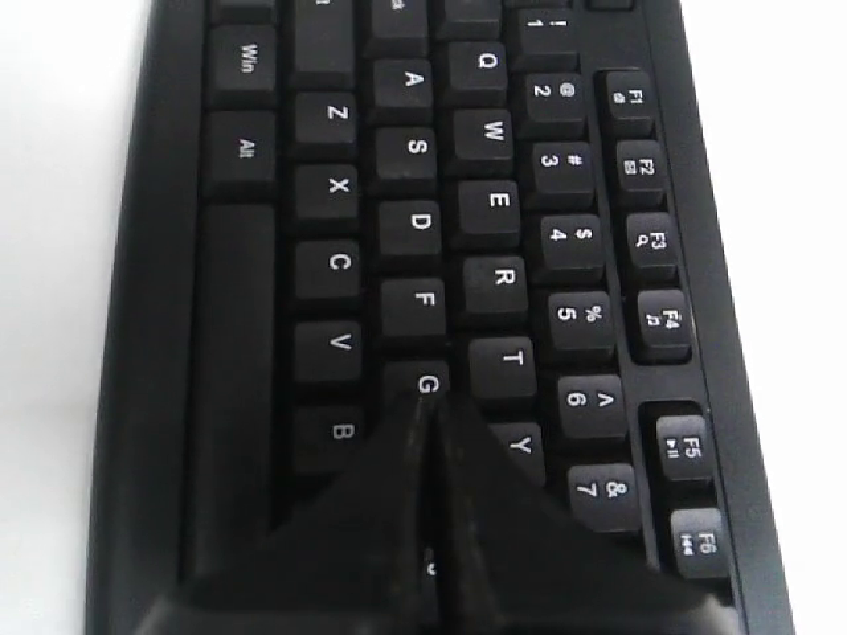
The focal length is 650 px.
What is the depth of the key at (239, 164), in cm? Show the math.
Physical size: about 2.2 cm
Opposite edges: (239, 113), (239, 200)
Size in pixels = 200 - 113 = 87 px
Distance = focal length * physical size / size in pixels = 650 * 2.2 / 87 = 16.4 cm
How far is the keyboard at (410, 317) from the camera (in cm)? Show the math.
Physical size: about 14.3 cm
Opposite edges: (110, 317), (733, 317)
Size in pixels = 733 - 110 = 623 px
Distance = focal length * physical size / size in pixels = 650 * 14.3 / 623 = 14.9 cm
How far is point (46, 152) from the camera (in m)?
0.168
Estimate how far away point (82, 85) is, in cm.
17.3
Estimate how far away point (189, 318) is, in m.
0.145
